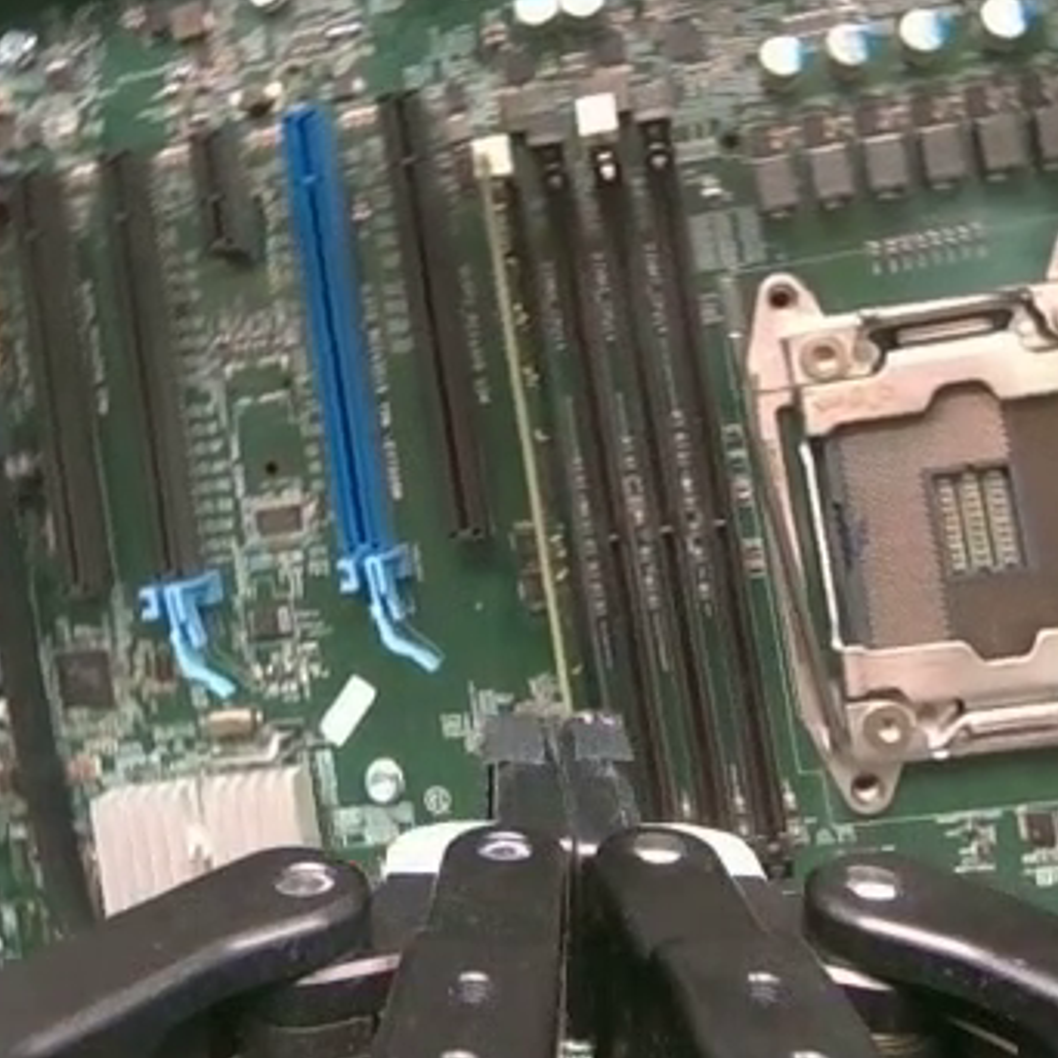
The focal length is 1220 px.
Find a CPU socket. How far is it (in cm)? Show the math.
Pixel: (991, 570)
Edges: (950, 297), (1024, 746)
Apparent size = sqrt((1024 - 950)^2 + (746 - 297)^2) = 455 px
True size ≈ 8.3 cm
Distance from the camera = focal length * true size / apparent size = 1220 * 8.3 / 455 = 22.3 cm
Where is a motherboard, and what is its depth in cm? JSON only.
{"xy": [629, 276], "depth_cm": 23.7}
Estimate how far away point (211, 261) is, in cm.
25.7
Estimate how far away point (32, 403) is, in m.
0.262
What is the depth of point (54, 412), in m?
0.252
